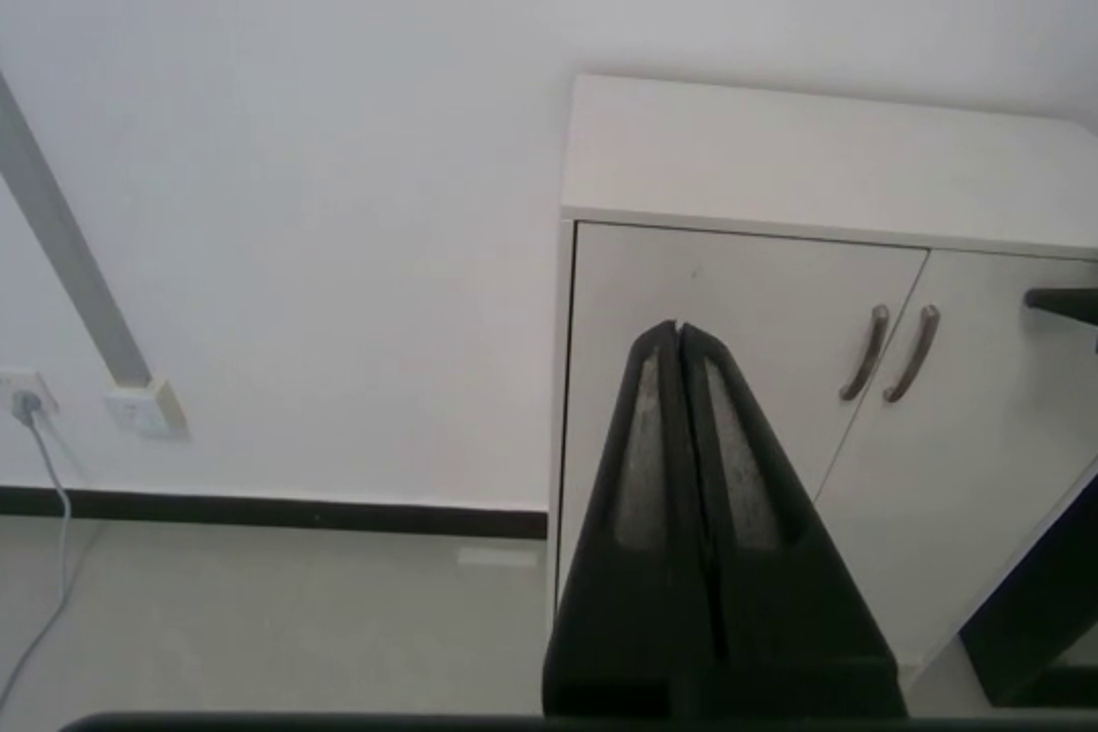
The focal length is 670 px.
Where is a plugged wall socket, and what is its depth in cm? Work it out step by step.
Pixel: (145, 409)
Edges: (114, 419), (175, 404)
Size in the image = √((175 − 114)² + (419 − 404)²) = 63 px
True size ≈ 7.5 cm
Depth = focal length × true size ÷ size in the image = 670 × 7.5 ÷ 63 = 79.8 cm
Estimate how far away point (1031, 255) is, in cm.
40.1
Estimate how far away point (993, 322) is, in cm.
43.4
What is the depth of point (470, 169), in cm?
61.1
